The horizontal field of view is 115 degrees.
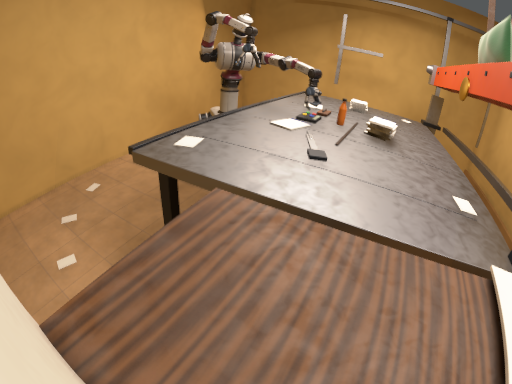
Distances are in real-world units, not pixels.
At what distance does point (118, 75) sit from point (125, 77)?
0.10 metres

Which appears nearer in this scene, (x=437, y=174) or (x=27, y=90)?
(x=437, y=174)

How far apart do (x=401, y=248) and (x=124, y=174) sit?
2.33m

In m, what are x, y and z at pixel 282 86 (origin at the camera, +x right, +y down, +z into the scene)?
(0.460, -1.832, 4.174)

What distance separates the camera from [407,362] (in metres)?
0.20

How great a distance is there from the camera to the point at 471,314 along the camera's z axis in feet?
0.81

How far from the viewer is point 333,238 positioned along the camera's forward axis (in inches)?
15.32

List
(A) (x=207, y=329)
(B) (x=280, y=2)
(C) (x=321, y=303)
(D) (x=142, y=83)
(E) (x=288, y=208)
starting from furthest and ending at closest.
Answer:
(B) (x=280, y=2)
(D) (x=142, y=83)
(E) (x=288, y=208)
(C) (x=321, y=303)
(A) (x=207, y=329)

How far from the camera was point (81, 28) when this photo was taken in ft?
5.09

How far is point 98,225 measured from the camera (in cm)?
155.8

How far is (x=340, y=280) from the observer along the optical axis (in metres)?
0.31

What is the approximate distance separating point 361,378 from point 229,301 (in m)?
0.17

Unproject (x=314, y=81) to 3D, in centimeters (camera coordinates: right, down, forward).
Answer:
(37.4, -70.7, 150.5)

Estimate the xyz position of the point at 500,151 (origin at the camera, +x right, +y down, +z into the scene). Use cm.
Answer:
(318.9, -52.8, 222.3)

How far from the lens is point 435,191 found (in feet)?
2.89

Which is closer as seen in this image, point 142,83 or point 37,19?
point 37,19

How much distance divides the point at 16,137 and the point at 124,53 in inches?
52.66

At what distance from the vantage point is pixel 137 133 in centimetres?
266.9

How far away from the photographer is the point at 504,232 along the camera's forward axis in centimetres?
174.0

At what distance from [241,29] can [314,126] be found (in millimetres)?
809

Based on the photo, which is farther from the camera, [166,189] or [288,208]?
[166,189]

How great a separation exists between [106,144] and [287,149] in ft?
6.96

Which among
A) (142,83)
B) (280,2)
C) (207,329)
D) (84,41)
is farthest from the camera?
(280,2)
